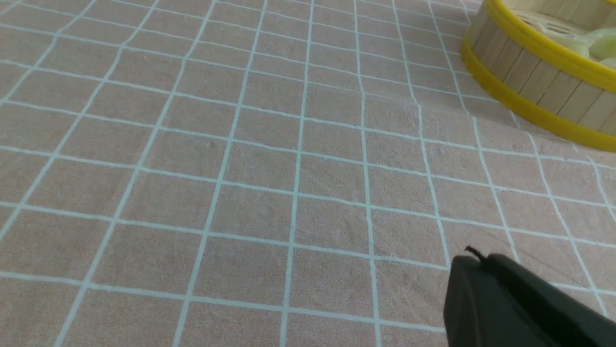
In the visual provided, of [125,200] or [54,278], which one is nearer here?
[54,278]

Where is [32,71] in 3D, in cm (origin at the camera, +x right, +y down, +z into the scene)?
(-19.1, -7.4, 29.7)

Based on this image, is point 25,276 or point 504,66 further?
point 504,66

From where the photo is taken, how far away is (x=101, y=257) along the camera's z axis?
8.41 inches

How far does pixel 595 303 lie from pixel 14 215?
1.067ft

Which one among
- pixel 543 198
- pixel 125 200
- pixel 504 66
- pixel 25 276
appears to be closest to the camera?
pixel 25 276

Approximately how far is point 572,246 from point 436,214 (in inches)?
3.71

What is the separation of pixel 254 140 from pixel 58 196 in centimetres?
12.1

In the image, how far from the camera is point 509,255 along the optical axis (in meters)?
0.272

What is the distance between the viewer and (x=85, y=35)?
0.340 metres

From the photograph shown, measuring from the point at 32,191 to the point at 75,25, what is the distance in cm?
17.7

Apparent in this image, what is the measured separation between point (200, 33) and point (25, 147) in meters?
0.180

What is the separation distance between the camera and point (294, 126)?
31.7cm

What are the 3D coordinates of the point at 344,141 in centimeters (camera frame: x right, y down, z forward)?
(2.4, -2.7, 31.8)

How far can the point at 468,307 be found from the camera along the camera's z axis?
97 mm

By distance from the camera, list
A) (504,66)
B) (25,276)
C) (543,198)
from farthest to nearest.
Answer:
1. (504,66)
2. (543,198)
3. (25,276)

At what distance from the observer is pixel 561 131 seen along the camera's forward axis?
0.384 m

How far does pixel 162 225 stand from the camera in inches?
9.19

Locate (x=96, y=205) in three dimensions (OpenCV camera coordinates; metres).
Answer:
(-0.115, 0.014, 0.234)

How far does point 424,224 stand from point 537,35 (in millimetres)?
212

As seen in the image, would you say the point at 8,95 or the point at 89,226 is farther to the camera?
the point at 8,95

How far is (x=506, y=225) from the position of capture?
0.291 meters

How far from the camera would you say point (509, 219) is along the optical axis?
0.295 meters
